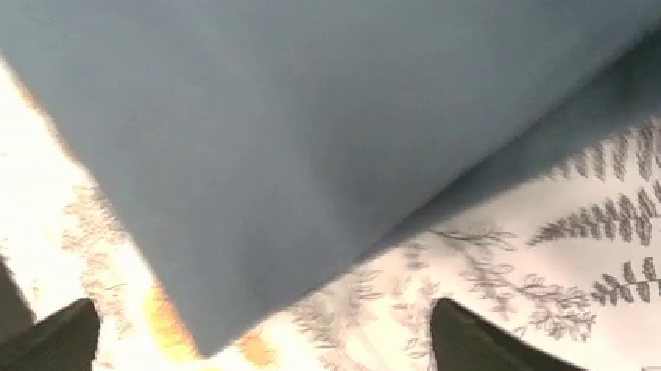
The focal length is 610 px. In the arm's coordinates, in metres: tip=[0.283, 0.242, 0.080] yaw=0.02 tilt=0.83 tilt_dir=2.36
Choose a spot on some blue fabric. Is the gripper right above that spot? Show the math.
Blue fabric: pixel (296, 53)
Going straight down, the gripper lands at: (372, 251)
Error right in the image ≈ -0.026 m
Error up in the image ≈ 0.059 m
Image right, in the arm's axes = (cos(yaw), sin(yaw)) = (cos(0.02), sin(0.02)) = (1.000, 0.020)
Image up, in the arm's axes = (-sin(yaw), cos(yaw)) = (-0.020, 1.000)
Move = error right × image right + error up × image up = -0.026 × (1.000, 0.020) + 0.059 × (-0.020, 1.000) = (-0.027, 0.058) m
Goal = tip + move = (0.283, 0.242) + (-0.027, 0.058) = (0.256, 0.300) m
Distance to move = √((-0.027)² + 0.058²) = 0.064 m
Lined up (within 0.02 m)? 0.064 ≥ 0.02, so no
